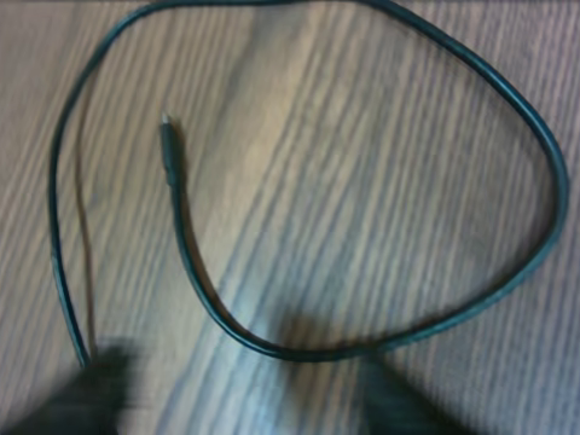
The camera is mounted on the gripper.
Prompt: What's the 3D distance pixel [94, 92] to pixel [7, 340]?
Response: about 145 mm

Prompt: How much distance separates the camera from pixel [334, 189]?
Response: about 169 mm

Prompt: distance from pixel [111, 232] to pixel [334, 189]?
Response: about 113 mm

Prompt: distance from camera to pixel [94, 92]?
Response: about 212 mm

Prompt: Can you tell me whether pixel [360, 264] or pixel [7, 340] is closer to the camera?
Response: pixel [360, 264]

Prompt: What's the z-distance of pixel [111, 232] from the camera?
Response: about 192 mm

